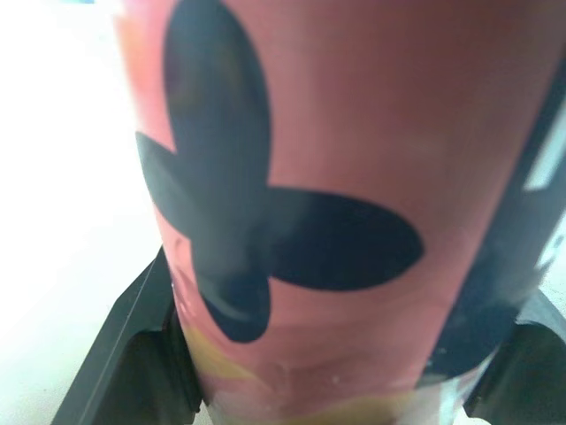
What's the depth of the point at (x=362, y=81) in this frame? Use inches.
Approx. 1.5 in
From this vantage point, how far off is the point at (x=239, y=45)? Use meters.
Approx. 0.038 m
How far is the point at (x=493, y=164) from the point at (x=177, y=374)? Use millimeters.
Approx. 62 mm
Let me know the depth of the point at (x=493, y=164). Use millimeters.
Approx. 43 mm
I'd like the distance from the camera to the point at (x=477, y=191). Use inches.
Approx. 1.8 in
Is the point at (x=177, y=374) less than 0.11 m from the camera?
Yep
